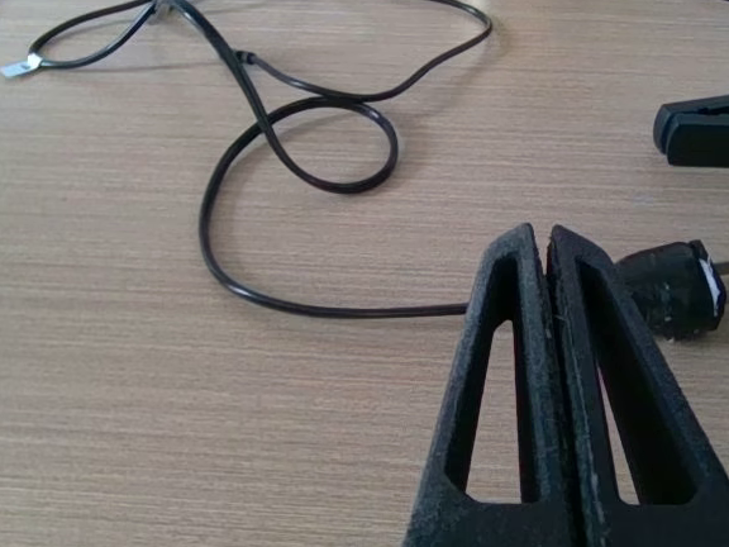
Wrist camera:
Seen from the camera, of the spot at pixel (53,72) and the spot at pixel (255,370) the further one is the spot at pixel (53,72).
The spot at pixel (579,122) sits 36cm from the camera.
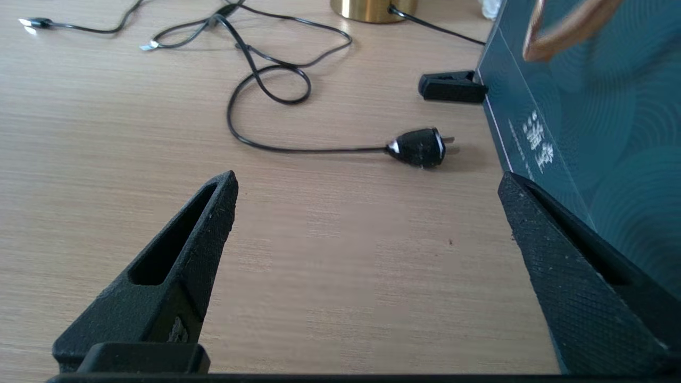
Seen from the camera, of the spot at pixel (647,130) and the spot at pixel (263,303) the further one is the spot at pixel (263,303).
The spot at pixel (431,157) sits 27cm from the camera.
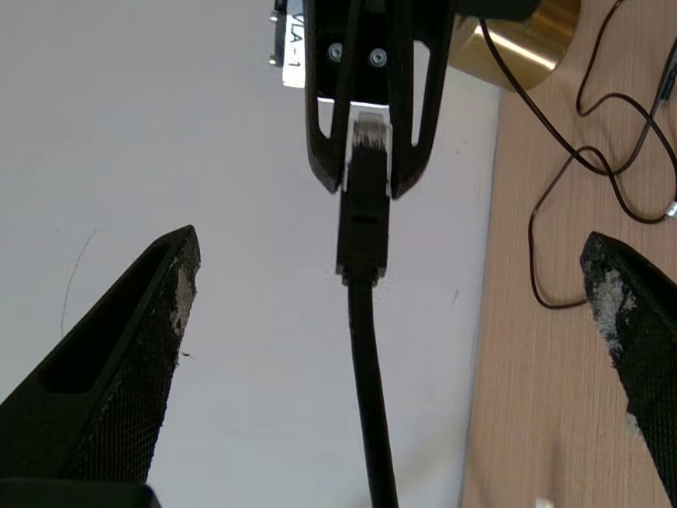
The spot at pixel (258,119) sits 49cm from the camera.
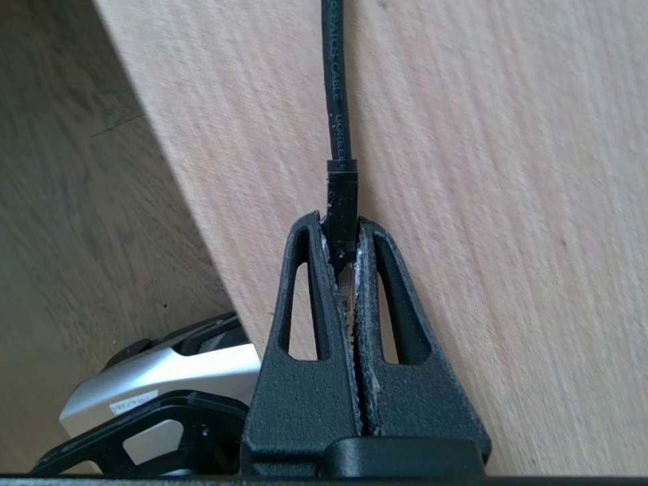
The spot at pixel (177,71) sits 12cm from the camera.
